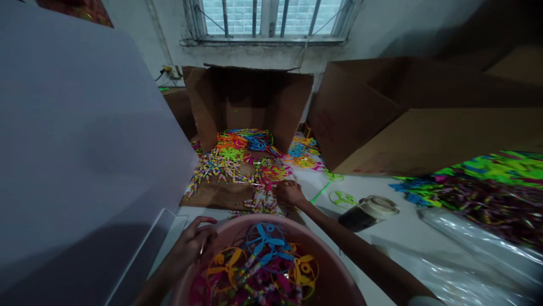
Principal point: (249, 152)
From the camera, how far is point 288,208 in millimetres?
503

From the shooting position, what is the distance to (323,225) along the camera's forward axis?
1.174ft

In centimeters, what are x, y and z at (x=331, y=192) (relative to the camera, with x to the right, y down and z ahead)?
(35.5, 23.0, 57.6)

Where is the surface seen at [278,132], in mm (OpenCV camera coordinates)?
(168, -149, 762)

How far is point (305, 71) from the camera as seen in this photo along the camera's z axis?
0.857 m

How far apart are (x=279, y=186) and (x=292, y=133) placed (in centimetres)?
34.2

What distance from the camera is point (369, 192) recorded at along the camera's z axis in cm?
58.9

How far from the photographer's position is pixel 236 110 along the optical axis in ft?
3.251

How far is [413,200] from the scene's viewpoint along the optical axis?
0.554 metres

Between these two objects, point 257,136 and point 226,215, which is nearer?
point 226,215

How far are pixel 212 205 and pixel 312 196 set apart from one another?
0.404 m

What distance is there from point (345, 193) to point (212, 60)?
1186 mm

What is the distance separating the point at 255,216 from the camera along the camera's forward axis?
376mm

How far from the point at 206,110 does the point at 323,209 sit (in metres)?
0.739

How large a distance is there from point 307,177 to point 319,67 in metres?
0.892

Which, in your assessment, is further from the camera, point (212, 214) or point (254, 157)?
point (254, 157)

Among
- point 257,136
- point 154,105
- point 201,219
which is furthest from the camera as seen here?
point 257,136

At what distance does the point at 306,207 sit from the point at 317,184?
0.247 m

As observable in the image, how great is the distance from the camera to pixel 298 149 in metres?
0.869

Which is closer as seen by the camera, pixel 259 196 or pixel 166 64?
pixel 259 196

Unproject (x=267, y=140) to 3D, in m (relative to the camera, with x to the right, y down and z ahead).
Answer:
(0.116, -0.093, 0.835)

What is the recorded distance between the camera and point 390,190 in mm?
604

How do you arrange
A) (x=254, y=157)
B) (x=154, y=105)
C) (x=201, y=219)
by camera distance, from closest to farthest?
(x=201, y=219), (x=154, y=105), (x=254, y=157)
